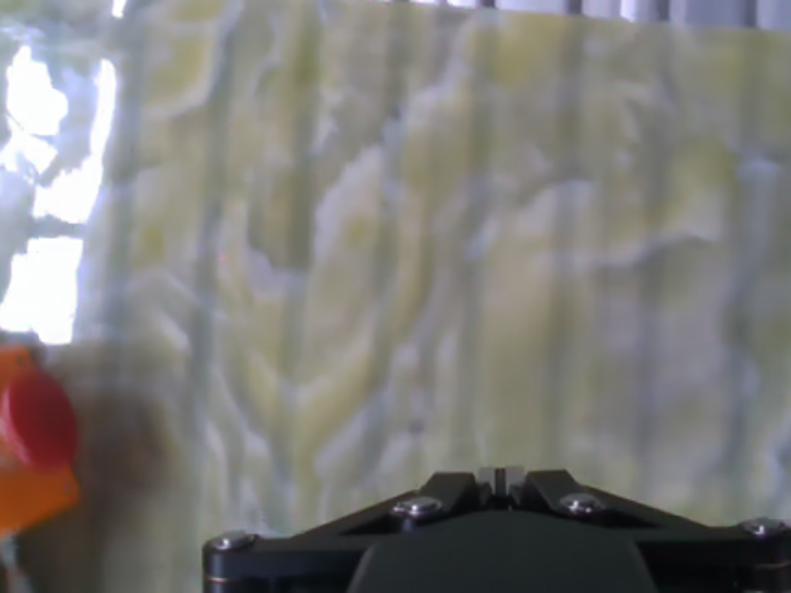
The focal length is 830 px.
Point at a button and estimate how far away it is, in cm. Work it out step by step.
Pixel: (32, 423)
Endpoints: (13, 381), (68, 468)
Span in the image = √((68 − 13)² + (468 − 381)²) = 103 px
Physical span ≈ 4.0 cm
Depth = focal length × physical span ÷ span in the image = 830 × 4.0 ÷ 103 = 32.2 cm
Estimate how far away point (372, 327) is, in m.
0.363
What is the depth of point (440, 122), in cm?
36.7
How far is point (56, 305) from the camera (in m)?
0.367
